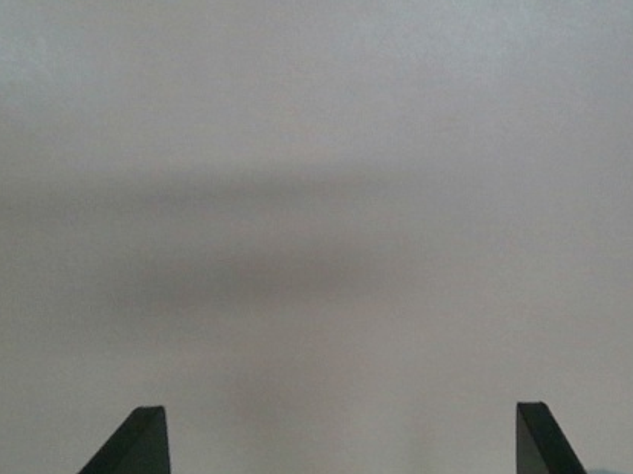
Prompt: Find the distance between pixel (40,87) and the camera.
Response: approximately 647 mm

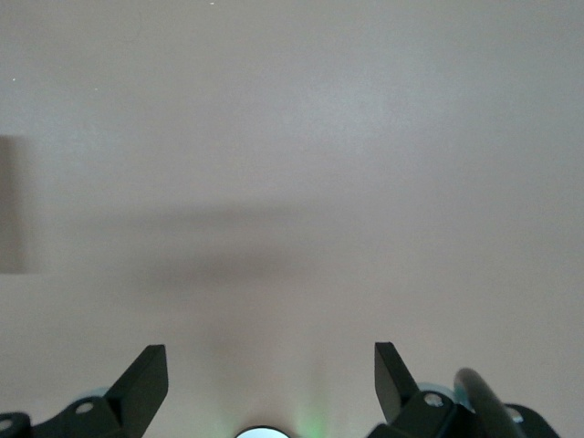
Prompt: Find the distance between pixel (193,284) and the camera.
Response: approximately 664 mm

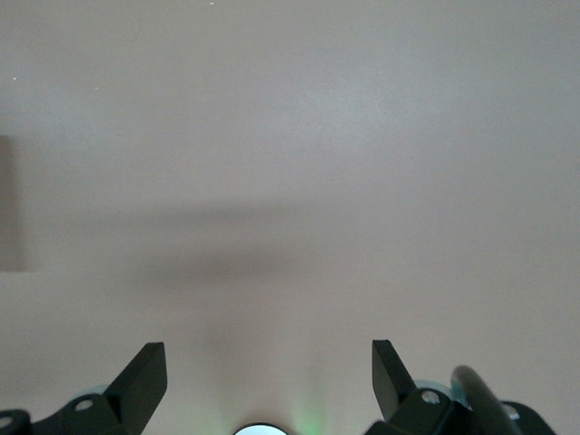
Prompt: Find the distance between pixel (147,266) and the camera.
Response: approximately 660 mm

